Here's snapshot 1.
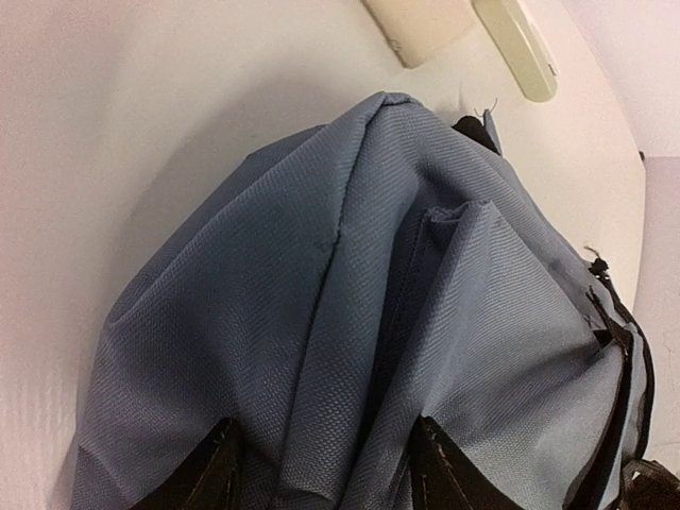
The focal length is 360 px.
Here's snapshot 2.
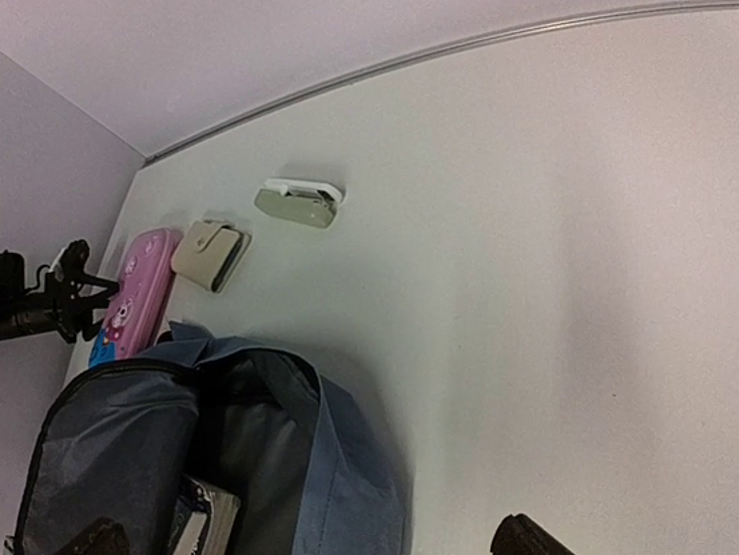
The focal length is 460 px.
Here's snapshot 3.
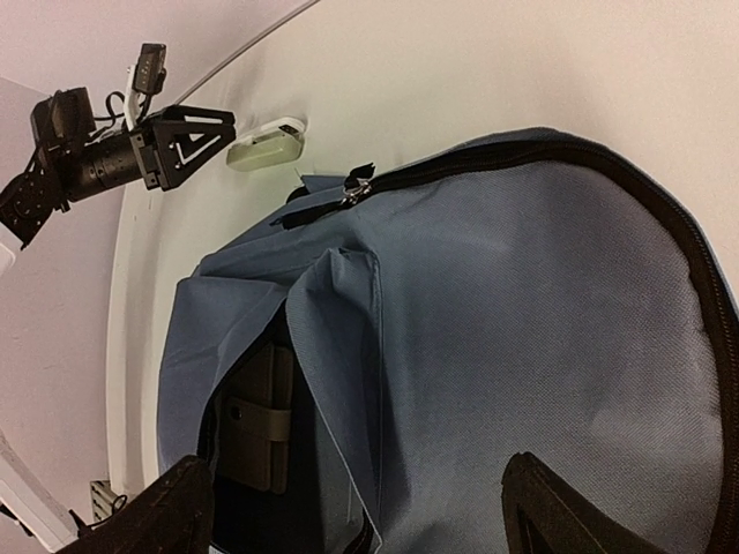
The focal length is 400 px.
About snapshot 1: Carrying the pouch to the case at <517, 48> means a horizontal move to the right in the frame.
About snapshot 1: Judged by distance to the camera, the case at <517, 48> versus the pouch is farther.
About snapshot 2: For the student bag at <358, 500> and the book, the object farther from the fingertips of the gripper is the book.
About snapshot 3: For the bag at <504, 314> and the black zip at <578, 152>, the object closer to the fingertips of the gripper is the bag.
